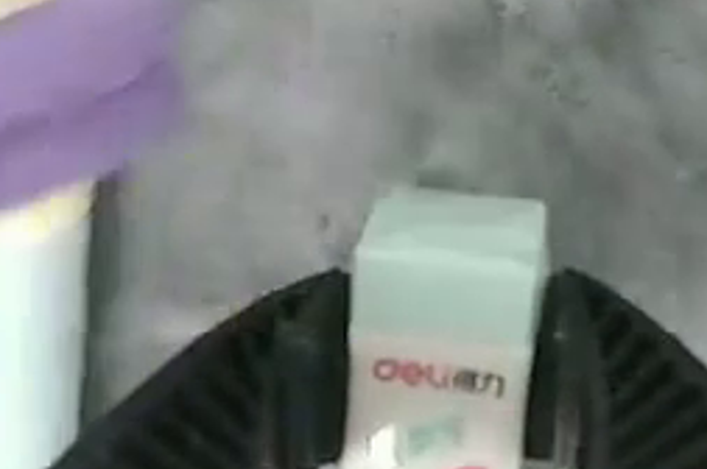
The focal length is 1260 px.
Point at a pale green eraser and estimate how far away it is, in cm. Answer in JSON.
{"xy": [451, 263], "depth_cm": 11.8}
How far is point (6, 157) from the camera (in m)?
0.13
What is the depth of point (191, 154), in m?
0.14
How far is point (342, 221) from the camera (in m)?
0.14
